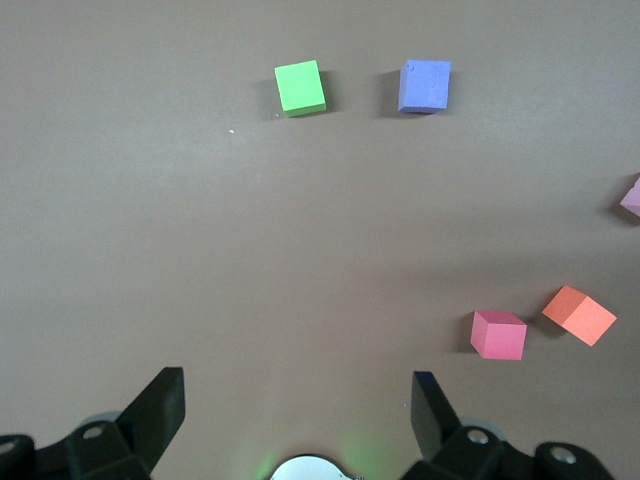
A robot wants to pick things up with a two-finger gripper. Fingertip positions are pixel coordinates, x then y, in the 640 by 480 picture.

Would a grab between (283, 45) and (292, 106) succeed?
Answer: No

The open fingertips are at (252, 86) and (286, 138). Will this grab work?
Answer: No

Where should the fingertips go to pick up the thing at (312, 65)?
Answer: [[274, 96], [328, 85]]

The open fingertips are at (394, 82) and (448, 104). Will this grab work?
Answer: Yes

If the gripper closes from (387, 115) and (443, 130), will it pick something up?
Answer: No

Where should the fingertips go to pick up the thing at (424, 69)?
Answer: [[393, 87], [451, 84]]

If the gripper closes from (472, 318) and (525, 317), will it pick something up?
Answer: Yes

